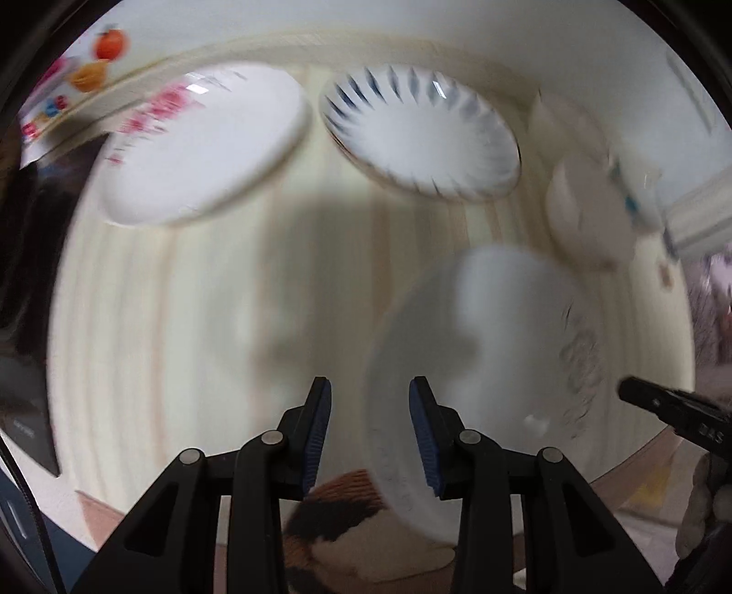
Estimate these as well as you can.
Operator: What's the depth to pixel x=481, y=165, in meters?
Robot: ~0.289 m.
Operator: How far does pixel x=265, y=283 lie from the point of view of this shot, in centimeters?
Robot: ~24.1 cm.
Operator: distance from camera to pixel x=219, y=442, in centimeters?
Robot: ~20.4 cm.
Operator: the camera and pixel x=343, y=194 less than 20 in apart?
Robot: Yes.
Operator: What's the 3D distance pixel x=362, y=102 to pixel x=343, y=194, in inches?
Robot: ~5.6 in.
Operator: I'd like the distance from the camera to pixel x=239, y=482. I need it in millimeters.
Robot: ~53 mm.
